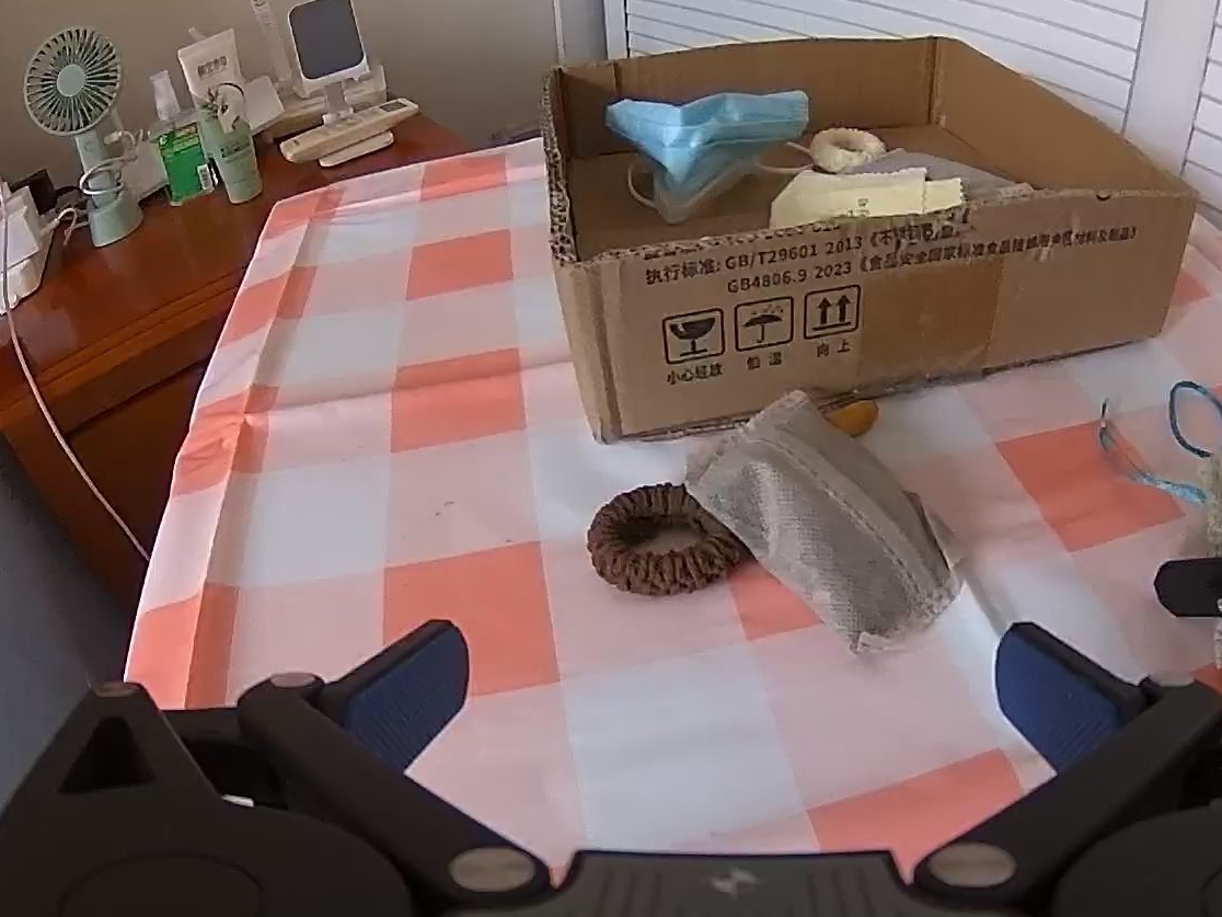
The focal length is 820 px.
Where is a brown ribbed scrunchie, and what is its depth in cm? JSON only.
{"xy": [648, 543], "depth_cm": 25.9}
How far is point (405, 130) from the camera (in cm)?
71.1
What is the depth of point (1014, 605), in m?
0.239
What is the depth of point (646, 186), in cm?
41.2
